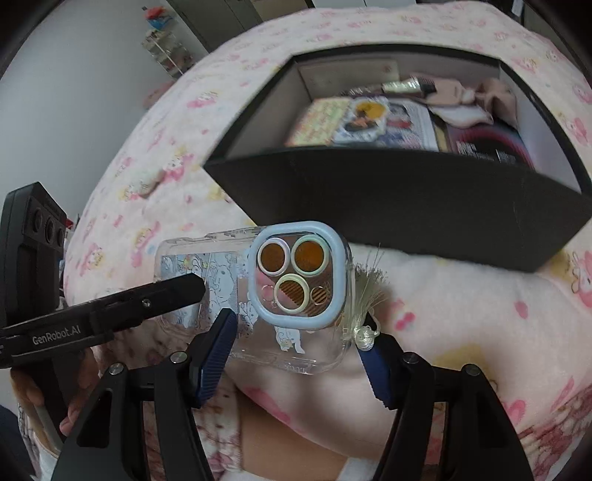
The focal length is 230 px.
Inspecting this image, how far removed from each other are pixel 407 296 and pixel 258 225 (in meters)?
0.15

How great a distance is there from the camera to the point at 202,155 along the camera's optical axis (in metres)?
0.36

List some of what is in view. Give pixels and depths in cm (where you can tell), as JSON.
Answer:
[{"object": "tassel charm", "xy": [365, 292]}, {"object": "open black box", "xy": [389, 207], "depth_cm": 13.9}]

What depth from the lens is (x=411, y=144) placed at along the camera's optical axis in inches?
7.03

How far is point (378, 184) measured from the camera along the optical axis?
0.12 m

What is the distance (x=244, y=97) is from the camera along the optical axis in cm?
40.2

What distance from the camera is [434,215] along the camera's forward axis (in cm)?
12.7

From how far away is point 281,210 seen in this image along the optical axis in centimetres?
18.6

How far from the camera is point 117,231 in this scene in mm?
373

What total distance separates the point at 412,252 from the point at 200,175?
32.0 centimetres

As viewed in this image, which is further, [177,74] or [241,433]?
[177,74]

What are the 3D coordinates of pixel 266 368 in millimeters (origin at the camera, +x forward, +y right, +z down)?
(157, -20, 87)

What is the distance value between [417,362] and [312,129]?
24.3 cm

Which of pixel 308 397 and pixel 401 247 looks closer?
pixel 308 397

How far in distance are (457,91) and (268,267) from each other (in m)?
0.29

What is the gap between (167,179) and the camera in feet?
1.23

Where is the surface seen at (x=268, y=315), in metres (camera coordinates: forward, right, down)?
(0.101, -0.011, 0.028)
